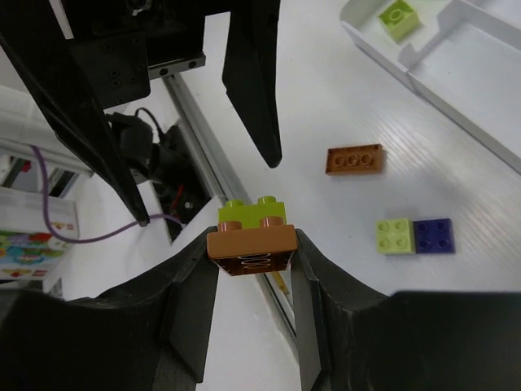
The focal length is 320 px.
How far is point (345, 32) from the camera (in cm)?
42.4
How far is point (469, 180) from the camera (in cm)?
29.5
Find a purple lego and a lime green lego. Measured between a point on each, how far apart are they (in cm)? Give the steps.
Purple lego: pixel (433, 234), depth: about 29.5 cm
Lime green lego: pixel (395, 234), depth: about 29.8 cm
Gap in the image plane: about 3.5 cm
Depth gap = 29.8 - 29.5 = 0.3 cm
Distance = sqrt(gap in the image plane^2 + depth gap^2) = sqrt(3.5^2 + 0.3^2) = 3.5 cm
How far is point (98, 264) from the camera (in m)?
0.679
